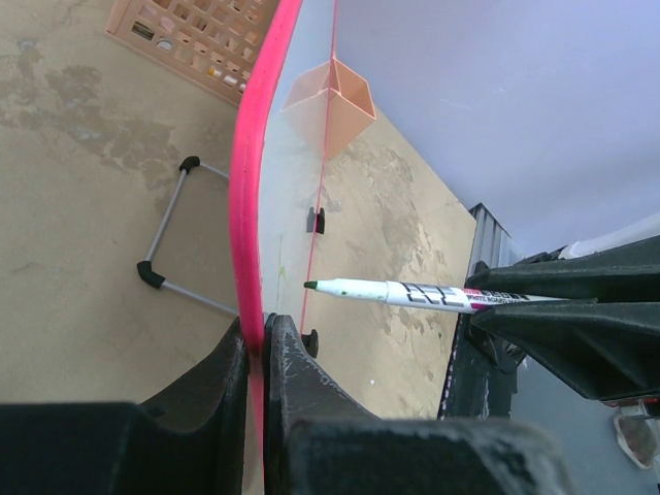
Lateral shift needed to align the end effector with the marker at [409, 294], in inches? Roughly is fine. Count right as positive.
2
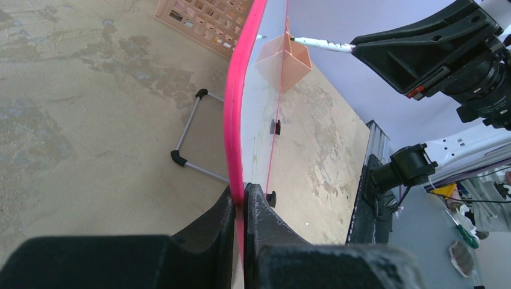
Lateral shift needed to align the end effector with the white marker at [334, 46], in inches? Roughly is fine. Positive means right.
4
